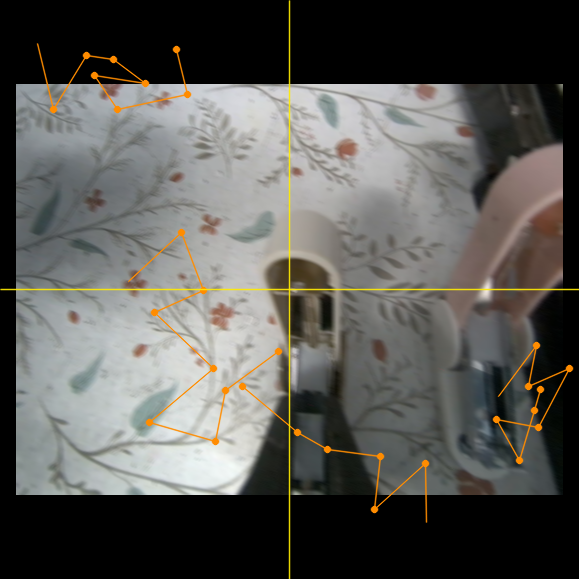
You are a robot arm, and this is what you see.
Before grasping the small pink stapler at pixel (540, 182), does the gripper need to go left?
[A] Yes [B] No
B
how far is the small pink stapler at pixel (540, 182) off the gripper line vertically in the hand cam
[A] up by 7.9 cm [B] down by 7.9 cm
A
